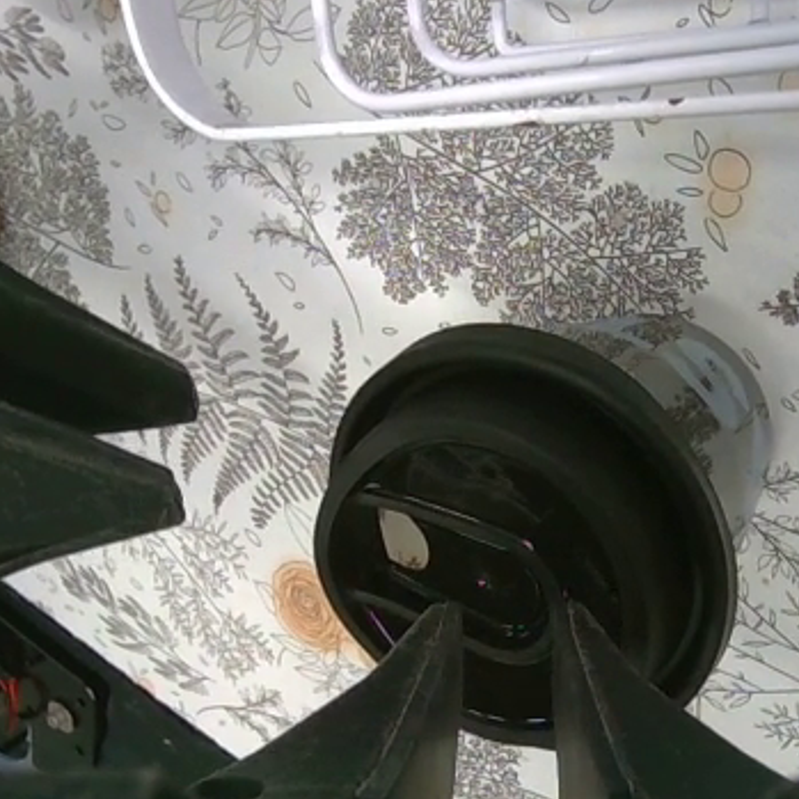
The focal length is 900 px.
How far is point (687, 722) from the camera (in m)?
0.09
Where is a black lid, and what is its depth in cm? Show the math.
Pixel: (525, 484)
Edges: (352, 401), (707, 672)
Apparent span = √((707 - 352)² + (672 - 401)²) = 447 px
Actual span ≈ 8.5 cm
Distance from the camera = focal length × actual span / apparent span = 900 × 8.5 / 447 = 17.1 cm
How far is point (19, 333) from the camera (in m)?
0.18
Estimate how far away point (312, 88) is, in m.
0.27
